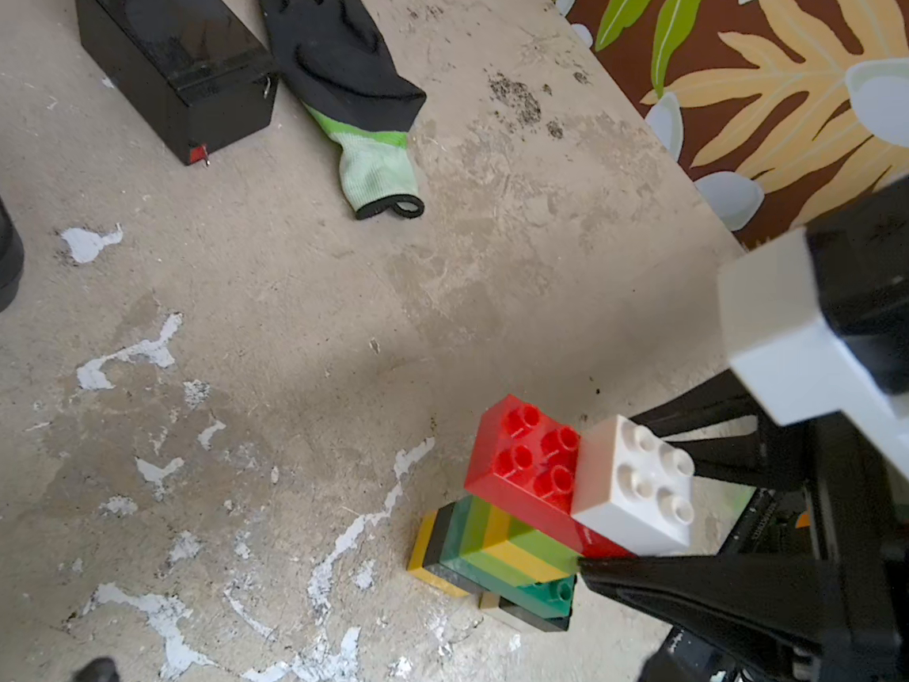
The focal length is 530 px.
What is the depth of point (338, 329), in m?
0.331
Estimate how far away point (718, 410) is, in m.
0.194
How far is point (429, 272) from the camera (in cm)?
37.5
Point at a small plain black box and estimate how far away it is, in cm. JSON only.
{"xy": [177, 52], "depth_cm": 29.7}
